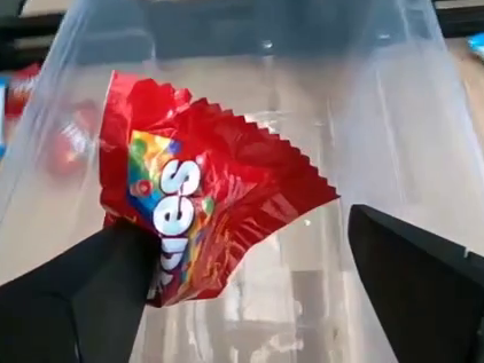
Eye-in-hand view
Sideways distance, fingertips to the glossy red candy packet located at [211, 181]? Best guess: 1.3 centimeters to the left.
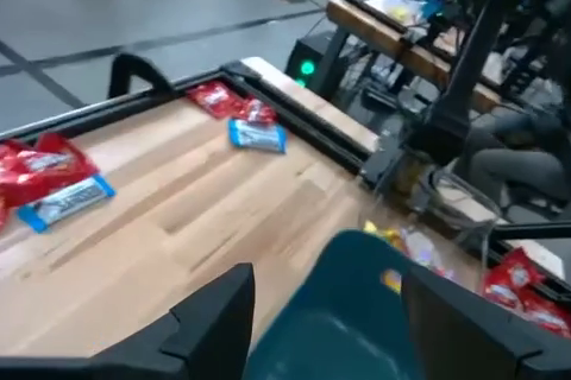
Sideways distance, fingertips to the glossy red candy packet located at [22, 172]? Best guess: 28.9 centimeters to the left.
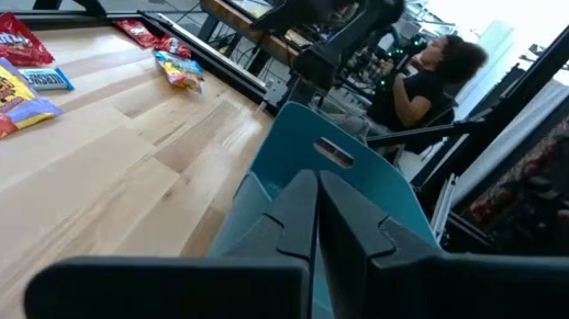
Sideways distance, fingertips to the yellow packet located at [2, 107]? Best guess: 27.1 centimeters to the left.
